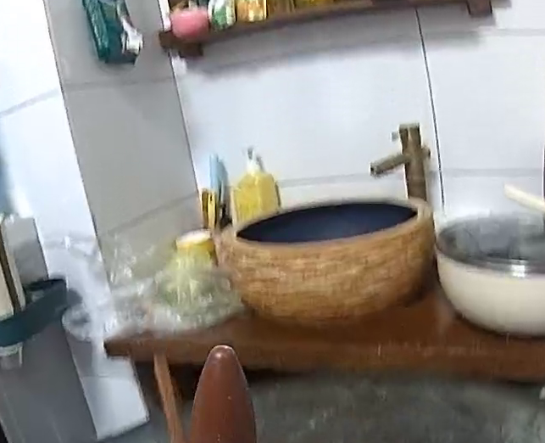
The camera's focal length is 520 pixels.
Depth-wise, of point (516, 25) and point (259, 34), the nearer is point (516, 25).
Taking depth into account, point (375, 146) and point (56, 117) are 26.0 inches apart.
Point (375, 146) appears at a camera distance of 44.6 inches.
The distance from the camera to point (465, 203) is 42.9 inches.
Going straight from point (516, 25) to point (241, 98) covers 25.5 inches.
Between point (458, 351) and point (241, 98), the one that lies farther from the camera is point (241, 98).
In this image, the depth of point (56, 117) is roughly 36.1 inches.
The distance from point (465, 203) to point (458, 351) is 19.1 inches.
